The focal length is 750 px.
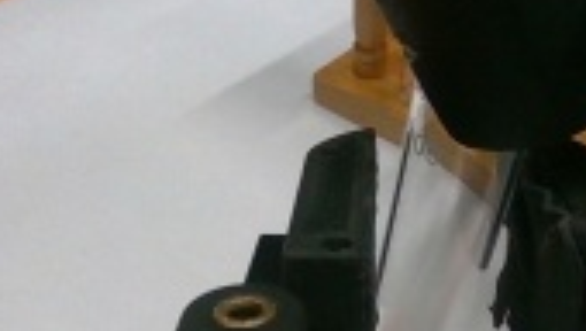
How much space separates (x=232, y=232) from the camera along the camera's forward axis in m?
0.27

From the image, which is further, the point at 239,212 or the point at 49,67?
the point at 49,67

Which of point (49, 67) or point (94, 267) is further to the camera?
point (49, 67)

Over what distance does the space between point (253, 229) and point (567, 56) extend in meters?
0.20

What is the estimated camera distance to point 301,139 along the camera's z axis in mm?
309

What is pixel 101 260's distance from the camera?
264 mm

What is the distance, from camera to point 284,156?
0.30 meters

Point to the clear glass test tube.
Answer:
[429, 274]

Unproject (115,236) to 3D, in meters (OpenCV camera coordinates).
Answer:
(-0.062, 0.025, 0.273)

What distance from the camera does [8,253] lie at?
270mm

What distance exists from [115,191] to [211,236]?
46 millimetres

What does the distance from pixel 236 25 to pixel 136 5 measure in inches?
2.27

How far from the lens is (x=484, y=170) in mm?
79

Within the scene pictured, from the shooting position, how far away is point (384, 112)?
298mm

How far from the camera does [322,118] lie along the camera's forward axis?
31.8cm

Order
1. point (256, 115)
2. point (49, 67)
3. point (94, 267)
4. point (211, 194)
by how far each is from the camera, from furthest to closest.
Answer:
point (49, 67) > point (256, 115) > point (211, 194) > point (94, 267)

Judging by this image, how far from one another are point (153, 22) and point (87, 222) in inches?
5.48

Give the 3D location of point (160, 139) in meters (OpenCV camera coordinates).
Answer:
(-0.053, -0.010, 0.313)
